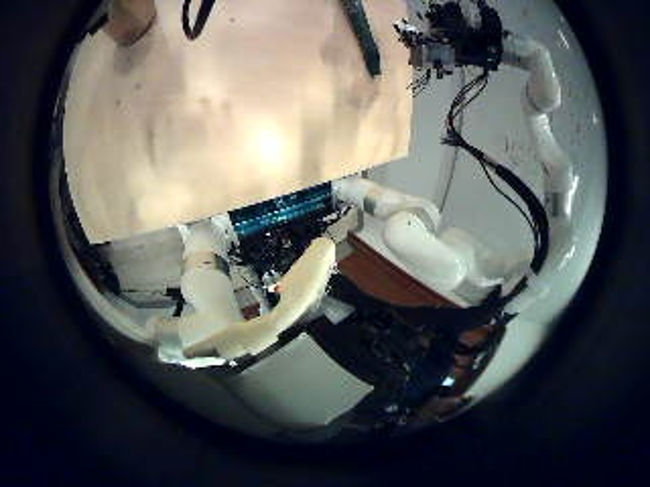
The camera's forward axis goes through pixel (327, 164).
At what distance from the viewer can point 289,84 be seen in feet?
0.978

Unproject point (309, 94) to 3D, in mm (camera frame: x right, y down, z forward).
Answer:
(-40, -161, 332)

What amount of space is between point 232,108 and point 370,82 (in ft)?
1.287

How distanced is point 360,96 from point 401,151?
35.7 centimetres

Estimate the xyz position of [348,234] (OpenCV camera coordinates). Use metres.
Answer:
(0.255, 0.844, 1.753)

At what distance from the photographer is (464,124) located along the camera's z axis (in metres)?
0.748

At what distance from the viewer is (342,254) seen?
1580 mm

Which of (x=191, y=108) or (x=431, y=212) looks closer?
(x=191, y=108)

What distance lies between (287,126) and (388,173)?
1216 millimetres

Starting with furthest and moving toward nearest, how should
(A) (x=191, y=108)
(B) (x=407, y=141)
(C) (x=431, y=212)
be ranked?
(B) (x=407, y=141), (C) (x=431, y=212), (A) (x=191, y=108)

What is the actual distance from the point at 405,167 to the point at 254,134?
1.212 metres

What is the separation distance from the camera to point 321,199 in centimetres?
49.7

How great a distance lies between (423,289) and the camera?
1018mm

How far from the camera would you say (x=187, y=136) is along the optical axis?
21.2cm

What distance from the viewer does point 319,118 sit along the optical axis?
36.5 centimetres

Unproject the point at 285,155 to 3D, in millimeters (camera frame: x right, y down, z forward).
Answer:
(-94, -21, 338)

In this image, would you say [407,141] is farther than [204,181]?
Yes

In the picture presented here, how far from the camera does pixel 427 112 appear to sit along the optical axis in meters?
0.937

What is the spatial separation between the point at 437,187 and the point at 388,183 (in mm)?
452

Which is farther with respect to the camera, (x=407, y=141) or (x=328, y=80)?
(x=407, y=141)

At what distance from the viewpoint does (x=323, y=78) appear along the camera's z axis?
34.0 cm

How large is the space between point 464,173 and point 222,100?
126.4 centimetres

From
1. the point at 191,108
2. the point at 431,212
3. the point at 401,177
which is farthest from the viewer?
the point at 401,177
